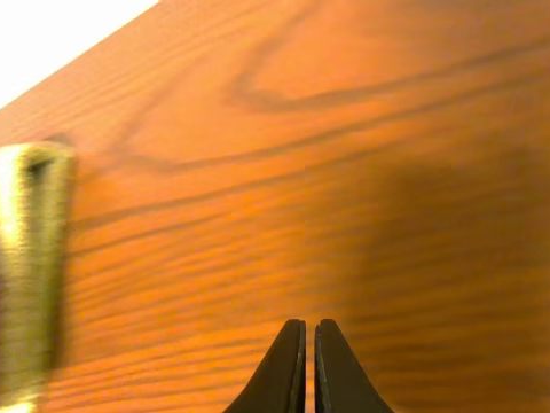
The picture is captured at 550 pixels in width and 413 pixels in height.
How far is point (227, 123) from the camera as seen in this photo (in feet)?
0.632

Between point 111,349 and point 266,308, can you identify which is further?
point 111,349

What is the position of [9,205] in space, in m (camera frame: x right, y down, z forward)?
(-0.138, 0.000, 0.206)

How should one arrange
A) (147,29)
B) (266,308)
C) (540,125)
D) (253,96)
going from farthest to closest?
(147,29) > (253,96) > (266,308) > (540,125)

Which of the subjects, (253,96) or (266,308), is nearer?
(266,308)

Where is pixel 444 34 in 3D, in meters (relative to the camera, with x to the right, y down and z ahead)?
(0.069, -0.070, 0.145)

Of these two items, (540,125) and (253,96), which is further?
(253,96)

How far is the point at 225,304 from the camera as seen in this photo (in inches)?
6.45

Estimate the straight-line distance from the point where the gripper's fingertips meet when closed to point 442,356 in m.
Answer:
0.053

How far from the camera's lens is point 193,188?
0.193 meters

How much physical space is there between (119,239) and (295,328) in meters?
0.154

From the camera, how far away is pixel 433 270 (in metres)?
0.124

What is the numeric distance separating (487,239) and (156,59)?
215mm

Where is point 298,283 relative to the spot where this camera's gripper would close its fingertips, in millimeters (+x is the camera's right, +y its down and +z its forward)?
(2, -3, 54)

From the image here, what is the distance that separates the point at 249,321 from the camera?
0.156 m

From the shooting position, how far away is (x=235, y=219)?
6.82 inches

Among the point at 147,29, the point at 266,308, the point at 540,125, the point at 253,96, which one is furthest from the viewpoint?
the point at 147,29

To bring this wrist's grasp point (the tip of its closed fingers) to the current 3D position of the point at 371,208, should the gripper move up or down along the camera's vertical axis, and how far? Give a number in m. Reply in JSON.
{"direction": "up", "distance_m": 0.033}

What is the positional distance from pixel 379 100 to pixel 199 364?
13.5 cm

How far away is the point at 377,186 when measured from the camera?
14.2 centimetres

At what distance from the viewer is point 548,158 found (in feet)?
0.375

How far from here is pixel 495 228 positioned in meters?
0.117

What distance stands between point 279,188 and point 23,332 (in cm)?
14.4

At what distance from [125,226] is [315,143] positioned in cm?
11.7

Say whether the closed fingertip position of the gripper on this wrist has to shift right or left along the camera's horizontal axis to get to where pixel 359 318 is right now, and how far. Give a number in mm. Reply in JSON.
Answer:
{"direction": "right", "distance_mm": 23}

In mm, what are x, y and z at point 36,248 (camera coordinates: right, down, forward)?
(-126, 22, 208)

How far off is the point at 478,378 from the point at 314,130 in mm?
113
